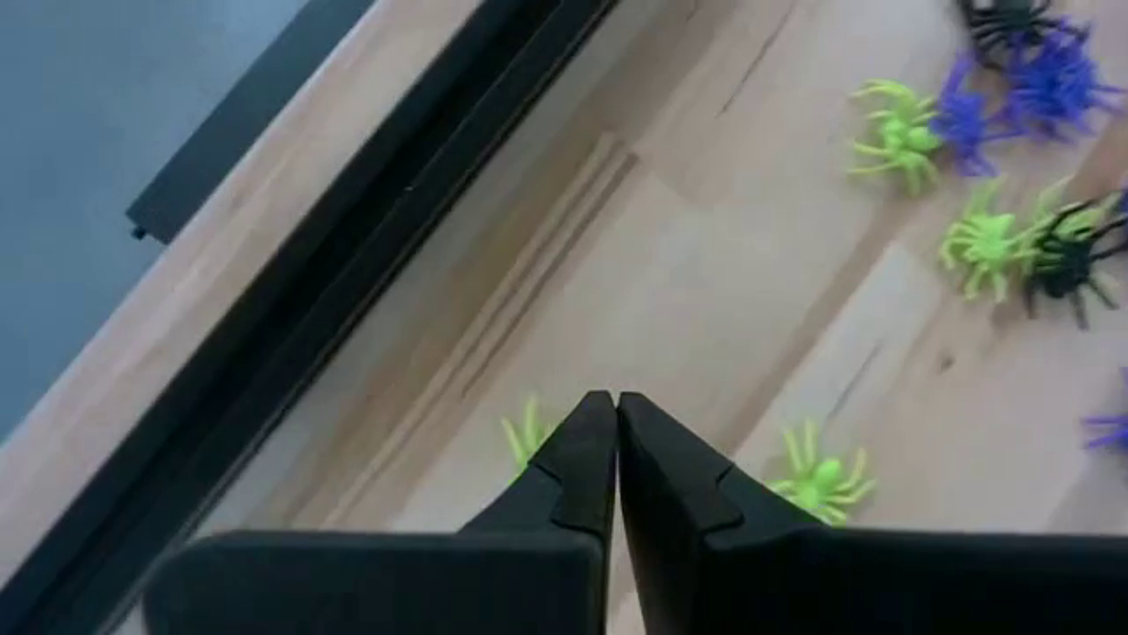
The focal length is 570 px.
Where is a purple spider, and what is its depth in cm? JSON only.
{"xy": [1054, 85], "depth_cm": 15.3}
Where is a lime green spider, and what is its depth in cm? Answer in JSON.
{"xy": [980, 246], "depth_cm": 15.2}
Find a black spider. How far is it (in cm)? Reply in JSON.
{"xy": [1060, 276], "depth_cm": 15.4}
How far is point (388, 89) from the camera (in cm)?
11.9
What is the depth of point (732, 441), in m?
0.146
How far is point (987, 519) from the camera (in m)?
0.156
